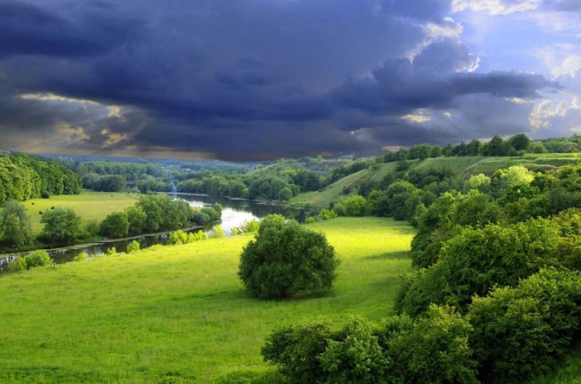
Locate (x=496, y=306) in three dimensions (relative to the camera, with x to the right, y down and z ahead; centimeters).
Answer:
(810, 451, 1556)

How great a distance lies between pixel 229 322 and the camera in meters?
29.1

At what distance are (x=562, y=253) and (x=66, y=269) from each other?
5521cm

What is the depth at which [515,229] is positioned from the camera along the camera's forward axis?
22000mm

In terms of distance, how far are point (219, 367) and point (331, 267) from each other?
68.2 ft

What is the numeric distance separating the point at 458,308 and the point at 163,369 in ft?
47.8

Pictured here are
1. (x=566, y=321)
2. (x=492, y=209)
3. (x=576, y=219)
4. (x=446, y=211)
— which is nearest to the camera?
(x=566, y=321)

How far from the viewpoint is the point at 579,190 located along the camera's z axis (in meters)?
40.3

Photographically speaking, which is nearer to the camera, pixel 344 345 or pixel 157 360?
pixel 344 345

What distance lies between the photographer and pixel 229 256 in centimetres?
6200

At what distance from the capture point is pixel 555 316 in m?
14.2

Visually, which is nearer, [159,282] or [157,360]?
[157,360]

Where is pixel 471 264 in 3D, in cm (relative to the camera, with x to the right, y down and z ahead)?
(945, 382, 2070)

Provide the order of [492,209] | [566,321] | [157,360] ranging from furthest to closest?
[492,209] > [157,360] > [566,321]

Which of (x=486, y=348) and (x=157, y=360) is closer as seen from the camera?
(x=486, y=348)

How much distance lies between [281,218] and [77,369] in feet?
94.7

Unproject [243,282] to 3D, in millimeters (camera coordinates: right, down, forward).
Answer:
(-4720, 9115, 39688)

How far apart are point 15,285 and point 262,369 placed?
39.5 m

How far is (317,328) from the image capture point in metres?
16.0

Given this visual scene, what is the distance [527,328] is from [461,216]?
22.7 metres

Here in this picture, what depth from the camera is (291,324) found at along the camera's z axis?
18.0 m

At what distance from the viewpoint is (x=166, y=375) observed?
61.3ft

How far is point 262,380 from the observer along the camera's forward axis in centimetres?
1703
